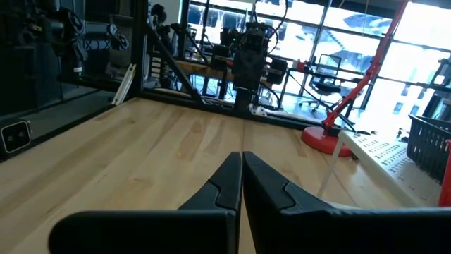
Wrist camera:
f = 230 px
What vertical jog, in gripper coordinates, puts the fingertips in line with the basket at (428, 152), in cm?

6.3 cm down

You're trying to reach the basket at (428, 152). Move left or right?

right

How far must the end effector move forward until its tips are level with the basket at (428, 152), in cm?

roughly 13.5 cm

